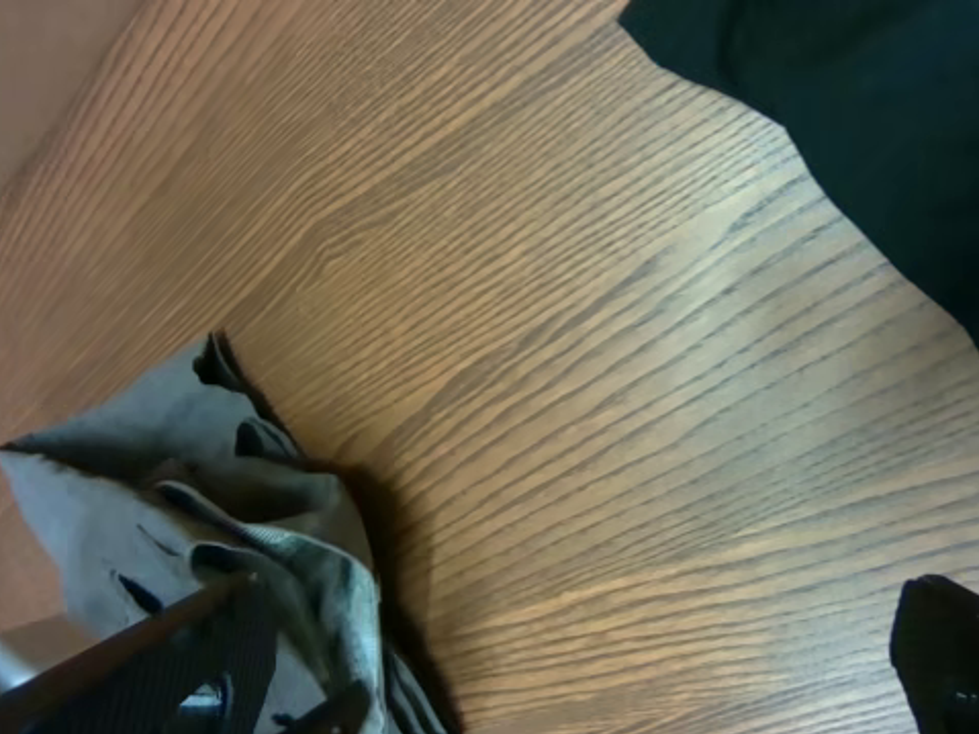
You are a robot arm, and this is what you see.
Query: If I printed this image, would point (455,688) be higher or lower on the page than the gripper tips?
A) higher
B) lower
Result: B)
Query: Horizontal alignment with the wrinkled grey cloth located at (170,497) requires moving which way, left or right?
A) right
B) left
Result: B)
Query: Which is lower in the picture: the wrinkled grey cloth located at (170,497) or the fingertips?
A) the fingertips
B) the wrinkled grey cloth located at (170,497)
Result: A)
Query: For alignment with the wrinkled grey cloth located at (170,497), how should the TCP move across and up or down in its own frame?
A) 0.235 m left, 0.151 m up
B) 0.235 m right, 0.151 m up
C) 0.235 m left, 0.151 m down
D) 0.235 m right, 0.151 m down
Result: C)
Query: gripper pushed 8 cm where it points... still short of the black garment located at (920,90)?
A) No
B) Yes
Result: B)
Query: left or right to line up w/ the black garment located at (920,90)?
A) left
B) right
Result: B)
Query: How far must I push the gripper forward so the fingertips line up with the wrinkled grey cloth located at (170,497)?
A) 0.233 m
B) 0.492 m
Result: A)
